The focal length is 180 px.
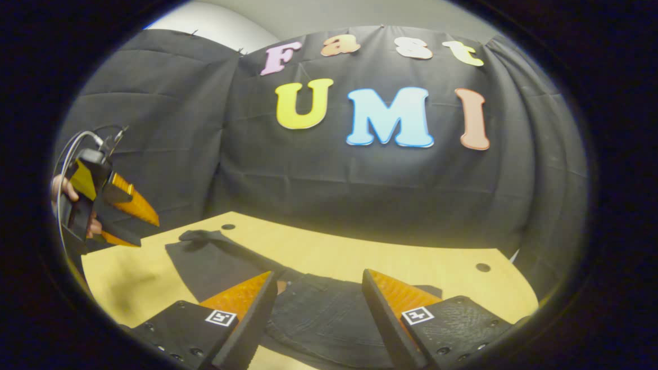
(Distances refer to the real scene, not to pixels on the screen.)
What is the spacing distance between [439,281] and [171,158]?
4.221ft

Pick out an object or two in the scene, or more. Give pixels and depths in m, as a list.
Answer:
- black cloth wall (354, 183): 0.723 m
- jeans (320, 317): 0.210 m

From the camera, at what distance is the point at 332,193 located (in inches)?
29.77

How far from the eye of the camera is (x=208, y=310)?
0.189 ft

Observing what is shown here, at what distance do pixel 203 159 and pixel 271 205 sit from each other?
57.4 cm

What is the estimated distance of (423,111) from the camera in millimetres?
602

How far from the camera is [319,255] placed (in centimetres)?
44.6

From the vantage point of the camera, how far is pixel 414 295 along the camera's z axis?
89 mm

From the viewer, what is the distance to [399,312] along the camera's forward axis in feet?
0.233

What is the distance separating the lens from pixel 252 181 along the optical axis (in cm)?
90.6

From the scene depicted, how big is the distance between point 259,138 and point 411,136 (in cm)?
74.1

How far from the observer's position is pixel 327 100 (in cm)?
75.5

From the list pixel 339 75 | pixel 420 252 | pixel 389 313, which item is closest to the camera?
pixel 389 313

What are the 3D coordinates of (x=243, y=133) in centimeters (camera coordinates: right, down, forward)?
(-49.2, -34.6, 92.8)

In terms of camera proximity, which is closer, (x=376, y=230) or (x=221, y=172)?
(x=376, y=230)

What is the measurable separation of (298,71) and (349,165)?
0.679m

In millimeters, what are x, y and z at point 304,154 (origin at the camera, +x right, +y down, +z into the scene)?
(-108, -155, 798)

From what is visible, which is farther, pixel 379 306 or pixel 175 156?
pixel 175 156
